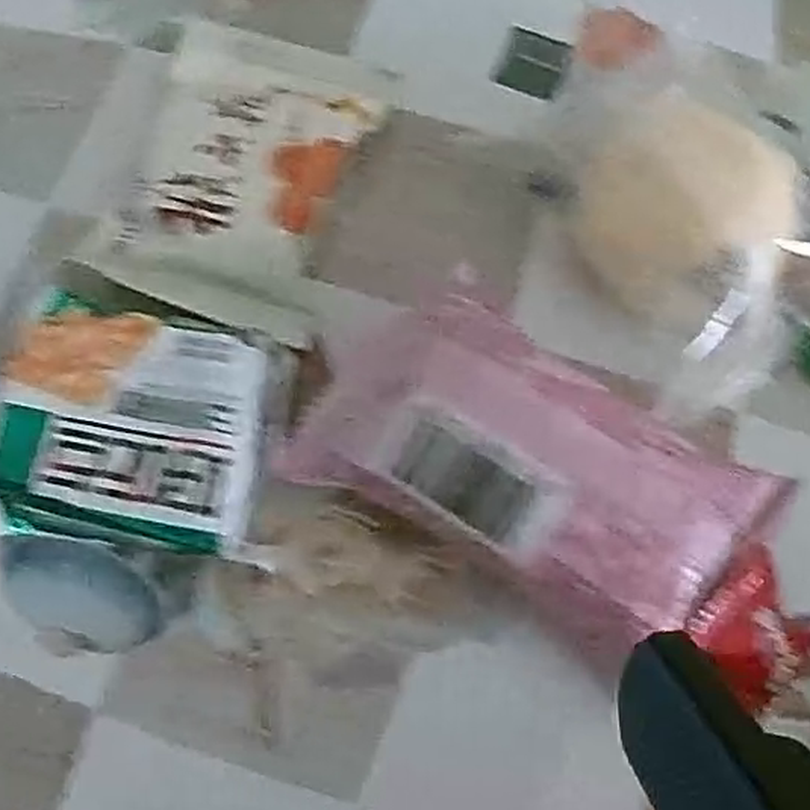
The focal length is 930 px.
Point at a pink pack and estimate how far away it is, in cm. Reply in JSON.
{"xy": [451, 421], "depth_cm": 19.3}
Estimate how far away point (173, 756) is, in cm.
20.6
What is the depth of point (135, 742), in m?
0.207
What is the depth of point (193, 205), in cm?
23.2
